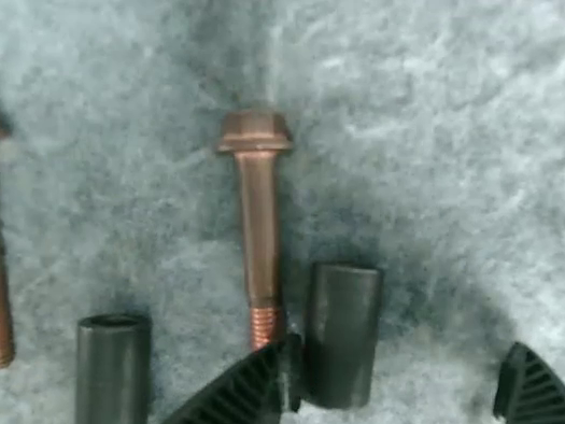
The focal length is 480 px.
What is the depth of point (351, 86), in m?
0.121
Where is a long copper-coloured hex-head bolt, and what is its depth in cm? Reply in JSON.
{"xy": [254, 135], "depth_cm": 11.7}
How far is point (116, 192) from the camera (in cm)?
13.2
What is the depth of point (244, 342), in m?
0.131
